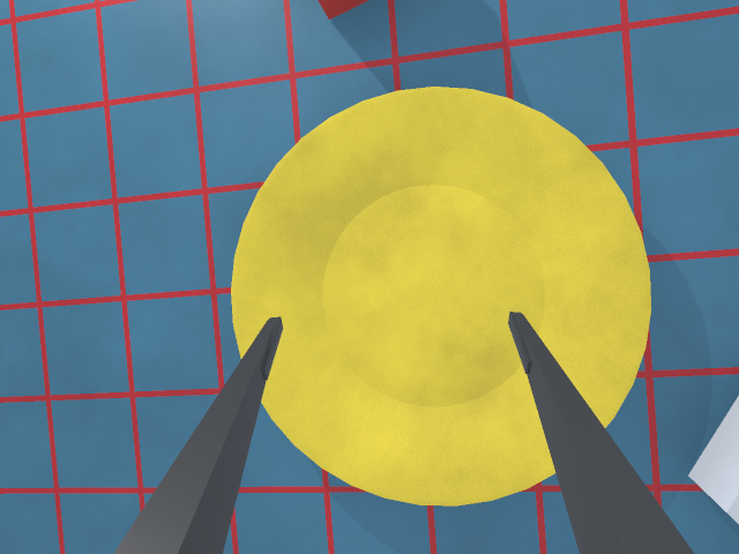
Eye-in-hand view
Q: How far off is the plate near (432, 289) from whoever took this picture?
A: 23.7 cm
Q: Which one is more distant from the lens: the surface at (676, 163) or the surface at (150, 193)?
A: The surface at (150, 193)
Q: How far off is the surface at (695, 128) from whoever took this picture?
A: 21.1 cm
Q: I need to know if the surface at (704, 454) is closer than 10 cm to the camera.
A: No
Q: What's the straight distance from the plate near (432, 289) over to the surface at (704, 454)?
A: 15.7 cm
